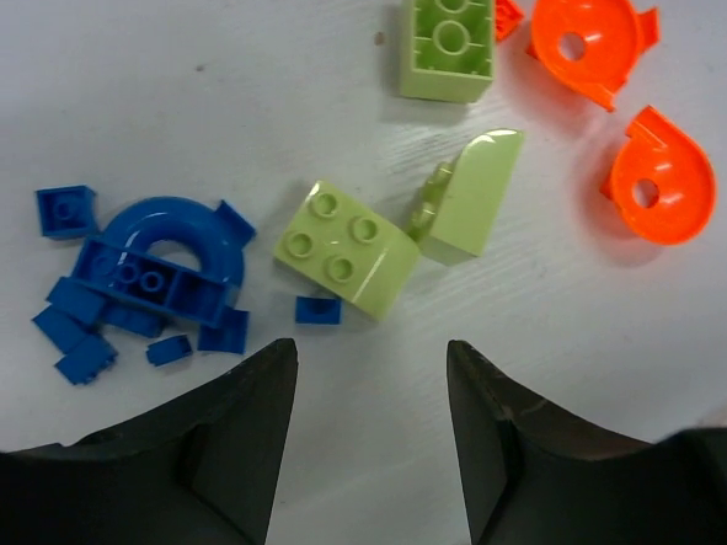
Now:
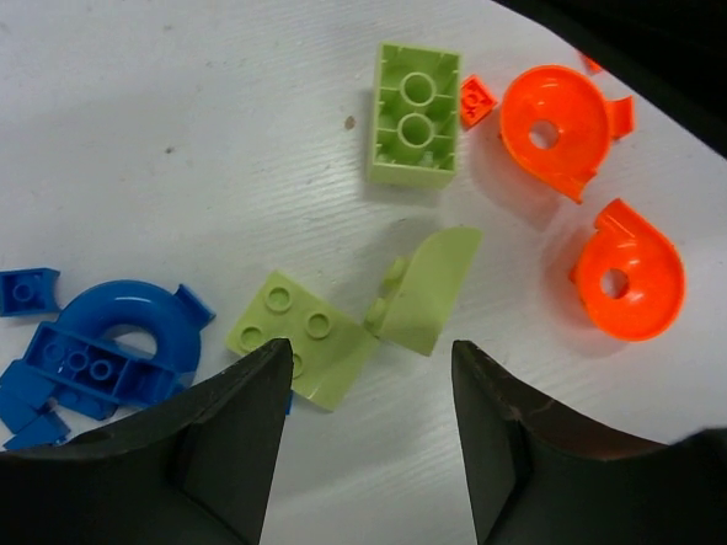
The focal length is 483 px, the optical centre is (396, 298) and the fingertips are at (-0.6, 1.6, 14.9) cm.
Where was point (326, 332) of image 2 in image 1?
[375, 238]
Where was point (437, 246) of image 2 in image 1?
[479, 152]
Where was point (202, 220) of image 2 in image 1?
[238, 137]
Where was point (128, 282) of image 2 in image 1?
[168, 198]
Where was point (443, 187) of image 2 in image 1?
[477, 100]
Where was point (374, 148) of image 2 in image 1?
[412, 55]
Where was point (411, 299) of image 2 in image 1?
[459, 202]
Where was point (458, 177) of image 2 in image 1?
[491, 91]
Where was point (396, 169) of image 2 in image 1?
[435, 75]
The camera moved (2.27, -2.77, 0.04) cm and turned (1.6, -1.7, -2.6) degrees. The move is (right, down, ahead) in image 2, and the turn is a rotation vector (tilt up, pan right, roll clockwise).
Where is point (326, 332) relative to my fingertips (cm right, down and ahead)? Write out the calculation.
Same point in image 1: (375, 238)
Lens distortion: small
With the camera's turn undone = (375, 238) rotated by (-1.6, 1.7, 2.6) degrees = (392, 251)
Shift in y = 251 − 332 = -81 px
Pixels from centre = 251 − 298 = -47 px
Depth = (focal length × move down − pixels from centre × move ahead) / shift = (483 × (-2.77) − (-47) × 0.04) / (-81) = (-1337.91 − (-1.88)) / (-81) = -1336.03 / (-81) = 16.5 cm
Right of the camera = (x − centre x) × depth / focal length = (326 − 396) × 16.5 / 483 = -2.4 cm
Down from the camera = (y − centre y) × depth / focal length = (332 − 298) × 16.5 / 483 = 1.2 cm
From the fingertips = (right, down, depth) − fingertips = (-2.4, 1.2, 16.5) − (-0.6, 1.6, 14.9) = (-1.8, -0.4, 1.6) cm
Would closing now pinch that exact spot? maybe
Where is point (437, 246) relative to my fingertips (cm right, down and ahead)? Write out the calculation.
Same point in image 1: (479, 152)
Lens distortion: small
With the camera's turn undone = (479, 152) rotated by (-1.6, 1.7, 2.6) degrees = (499, 170)
Shift in y = 170 − 246 = -76 px
Pixels from centre = 170 − 298 = -128 px
Depth = (focal length × move down − pixels from centre × move ahead) / shift = (483 × (-2.77) − (-128) × 0.04) / (-76) = (-1337.91 − (-5.12)) / (-76) = -1332.79 / (-76) = 17.5 cm
Right of the camera = (x − centre x) × depth / focal length = (437 − 396) × 17.5 / 483 = 1.5 cm
Down from the camera = (y − centre y) × depth / focal length = (246 − 298) × 17.5 / 483 = -1.9 cm
From the fingertips = (right, down, depth) − fingertips = (1.5, -1.9, 17.5) − (-0.6, 1.6, 14.9) = (2.1, -3.5, 2.6) cm
Would closing now pinch that exact spot? no
